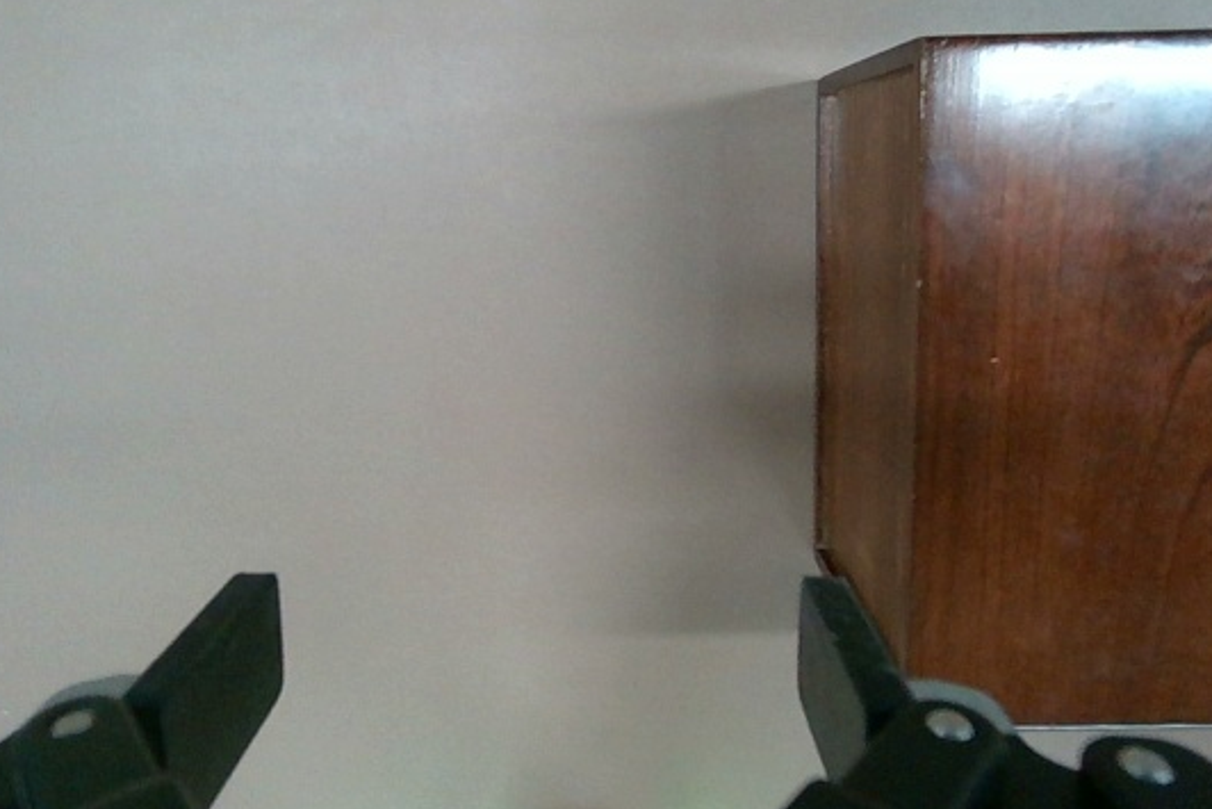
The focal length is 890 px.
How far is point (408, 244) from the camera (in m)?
0.632
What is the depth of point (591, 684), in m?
0.675
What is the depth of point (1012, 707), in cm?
44.3
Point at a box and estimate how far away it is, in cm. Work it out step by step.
Position in the image: (1090, 374)
Edges: (1065, 37), (1065, 721)
Apparent span = 721 - 37 = 684 px
Actual span: about 33.7 cm
Depth = focal length * actual span / apparent span = 890 * 33.7 / 684 = 43.8 cm
